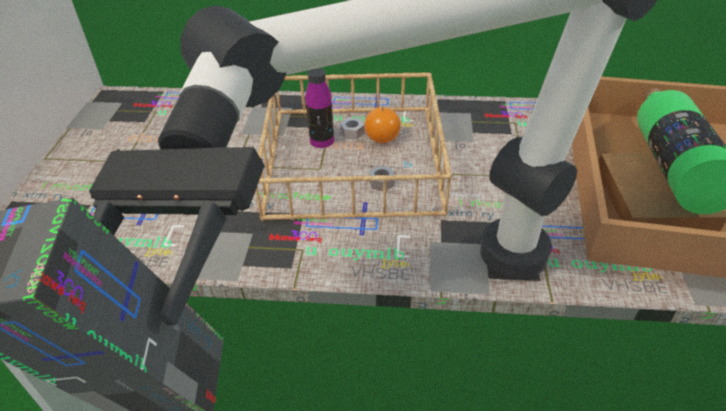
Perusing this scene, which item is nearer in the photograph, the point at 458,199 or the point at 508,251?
the point at 508,251

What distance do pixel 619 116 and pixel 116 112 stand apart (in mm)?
976

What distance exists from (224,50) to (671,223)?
68.3 centimetres

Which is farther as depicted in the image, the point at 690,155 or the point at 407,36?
the point at 690,155

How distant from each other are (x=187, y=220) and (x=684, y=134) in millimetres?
756

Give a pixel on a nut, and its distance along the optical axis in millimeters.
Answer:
(352, 128), 1021 millimeters

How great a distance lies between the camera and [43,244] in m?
0.303

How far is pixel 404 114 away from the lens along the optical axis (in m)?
1.089

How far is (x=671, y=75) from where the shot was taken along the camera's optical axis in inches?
106.82

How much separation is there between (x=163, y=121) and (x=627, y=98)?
2.882 ft

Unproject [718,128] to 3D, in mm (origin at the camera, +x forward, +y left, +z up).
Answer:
(1033, -655, 143)

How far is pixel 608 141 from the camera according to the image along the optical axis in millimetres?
1008

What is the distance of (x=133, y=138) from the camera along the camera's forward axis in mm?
1046

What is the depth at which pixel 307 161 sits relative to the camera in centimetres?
98.6

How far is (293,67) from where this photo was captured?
21.23 inches

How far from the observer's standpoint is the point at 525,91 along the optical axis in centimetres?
263.3

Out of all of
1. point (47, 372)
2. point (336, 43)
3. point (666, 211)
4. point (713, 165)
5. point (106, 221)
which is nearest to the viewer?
point (47, 372)

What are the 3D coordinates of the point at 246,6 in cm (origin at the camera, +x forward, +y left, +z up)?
(340.1, 70.9, 120.7)
